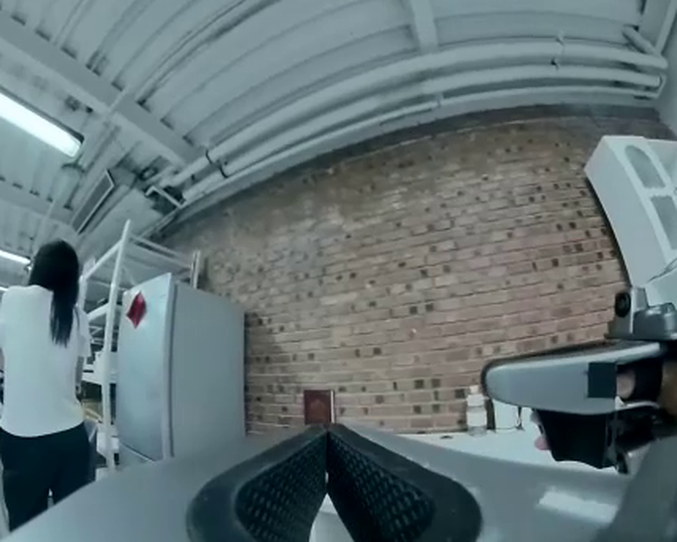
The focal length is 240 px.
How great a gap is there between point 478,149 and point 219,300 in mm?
1757

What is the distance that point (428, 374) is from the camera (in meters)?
1.01

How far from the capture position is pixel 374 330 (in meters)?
1.17

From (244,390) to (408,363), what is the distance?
1.00 metres

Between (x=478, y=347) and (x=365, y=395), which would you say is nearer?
(x=478, y=347)

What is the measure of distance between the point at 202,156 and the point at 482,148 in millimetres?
1879

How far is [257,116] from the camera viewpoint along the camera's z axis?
1.74 metres

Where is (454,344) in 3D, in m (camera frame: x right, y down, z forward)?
(0.536, 0.329, 1.012)

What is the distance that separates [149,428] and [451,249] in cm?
166.0

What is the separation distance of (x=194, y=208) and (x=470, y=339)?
256.6 cm

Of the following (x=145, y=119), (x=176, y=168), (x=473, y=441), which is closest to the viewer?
(x=473, y=441)

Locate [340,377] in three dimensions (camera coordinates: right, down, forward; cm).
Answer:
(1.1, 54.6, 114.5)

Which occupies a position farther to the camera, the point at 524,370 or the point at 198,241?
the point at 198,241

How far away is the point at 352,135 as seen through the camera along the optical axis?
1632 mm

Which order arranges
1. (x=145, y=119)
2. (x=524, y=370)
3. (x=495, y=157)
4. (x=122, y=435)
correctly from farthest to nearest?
(x=145, y=119) > (x=495, y=157) > (x=122, y=435) > (x=524, y=370)

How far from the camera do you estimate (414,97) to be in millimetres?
1311

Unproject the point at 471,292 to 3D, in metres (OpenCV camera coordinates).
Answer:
(0.633, 0.091, 1.061)

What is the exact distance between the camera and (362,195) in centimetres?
147.2

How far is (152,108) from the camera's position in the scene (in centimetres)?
143.4

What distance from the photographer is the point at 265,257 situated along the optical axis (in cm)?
159.4

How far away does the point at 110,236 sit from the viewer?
225.1cm

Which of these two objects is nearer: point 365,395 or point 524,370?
point 524,370

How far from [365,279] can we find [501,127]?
4.358 ft
